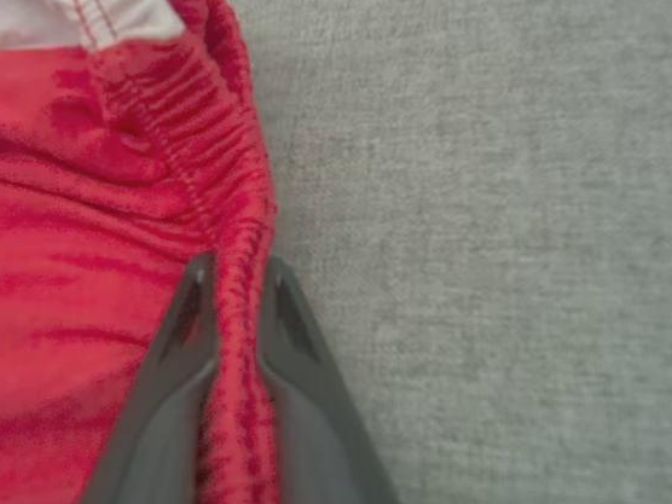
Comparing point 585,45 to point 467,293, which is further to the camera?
point 585,45

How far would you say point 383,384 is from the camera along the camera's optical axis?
89 millimetres

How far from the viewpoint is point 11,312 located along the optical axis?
93 mm

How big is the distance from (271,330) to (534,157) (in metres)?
0.054

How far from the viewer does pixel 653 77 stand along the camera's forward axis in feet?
0.361

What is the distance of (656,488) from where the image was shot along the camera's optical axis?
80 millimetres

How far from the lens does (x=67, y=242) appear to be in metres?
0.100

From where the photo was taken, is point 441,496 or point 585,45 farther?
point 585,45

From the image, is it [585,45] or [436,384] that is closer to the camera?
[436,384]

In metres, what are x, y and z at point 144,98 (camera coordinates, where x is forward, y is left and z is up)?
(0.092, 0.030, 0.025)

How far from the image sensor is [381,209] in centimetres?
10.4

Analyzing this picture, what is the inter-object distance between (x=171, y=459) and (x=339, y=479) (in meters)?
0.018

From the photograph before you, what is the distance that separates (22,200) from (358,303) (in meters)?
0.063

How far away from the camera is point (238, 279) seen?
8.8cm

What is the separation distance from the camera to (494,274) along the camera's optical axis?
0.096 meters

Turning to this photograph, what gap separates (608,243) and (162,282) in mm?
68

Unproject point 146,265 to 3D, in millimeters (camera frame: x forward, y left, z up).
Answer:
(99, 32, -2)

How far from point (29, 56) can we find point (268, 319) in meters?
0.066

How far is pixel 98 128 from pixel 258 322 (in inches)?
1.81

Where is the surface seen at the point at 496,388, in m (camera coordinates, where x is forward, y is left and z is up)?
(0.088, -0.021, -0.018)

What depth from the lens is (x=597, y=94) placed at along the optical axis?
4.33 inches
